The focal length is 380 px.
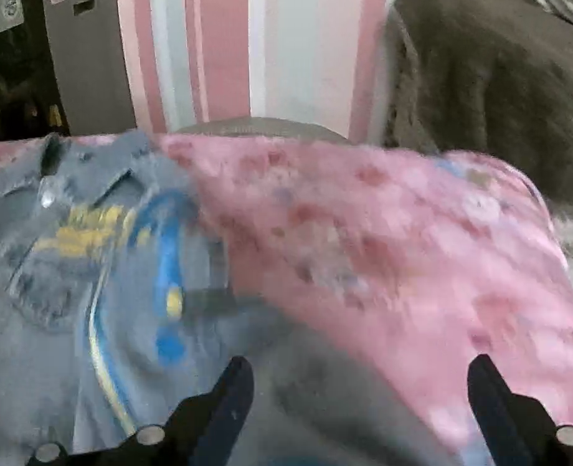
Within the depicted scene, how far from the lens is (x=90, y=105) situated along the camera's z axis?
742 mm

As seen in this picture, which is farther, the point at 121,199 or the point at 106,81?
the point at 106,81

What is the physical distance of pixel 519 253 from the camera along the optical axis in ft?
0.901

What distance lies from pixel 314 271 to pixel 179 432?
0.659 feet

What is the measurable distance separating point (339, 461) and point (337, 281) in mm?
142

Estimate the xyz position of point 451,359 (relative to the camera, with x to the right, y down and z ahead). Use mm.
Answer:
(100, 79, 212)

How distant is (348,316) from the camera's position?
0.243 metres

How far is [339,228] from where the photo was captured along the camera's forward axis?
0.304 m

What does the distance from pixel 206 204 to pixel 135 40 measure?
0.706 meters

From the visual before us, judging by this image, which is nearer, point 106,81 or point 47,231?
point 47,231

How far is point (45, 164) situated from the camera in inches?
14.80

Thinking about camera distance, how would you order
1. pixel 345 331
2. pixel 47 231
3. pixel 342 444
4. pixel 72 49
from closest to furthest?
pixel 342 444 < pixel 345 331 < pixel 47 231 < pixel 72 49

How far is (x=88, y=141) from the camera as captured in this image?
458 mm

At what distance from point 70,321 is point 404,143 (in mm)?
605

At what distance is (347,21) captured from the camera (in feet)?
2.331

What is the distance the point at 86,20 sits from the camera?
0.640 metres

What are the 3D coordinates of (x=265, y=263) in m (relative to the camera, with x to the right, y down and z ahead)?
(-0.016, 0.022, 0.283)

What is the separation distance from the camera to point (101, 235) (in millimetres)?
306

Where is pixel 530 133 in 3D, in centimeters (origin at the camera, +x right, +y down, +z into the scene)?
(24.2, -10.7, 32.4)

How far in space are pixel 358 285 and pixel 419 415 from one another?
101 millimetres

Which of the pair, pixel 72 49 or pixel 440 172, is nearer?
pixel 440 172

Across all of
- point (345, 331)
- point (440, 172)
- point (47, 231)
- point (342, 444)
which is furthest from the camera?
point (440, 172)

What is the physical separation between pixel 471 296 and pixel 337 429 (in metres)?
0.150
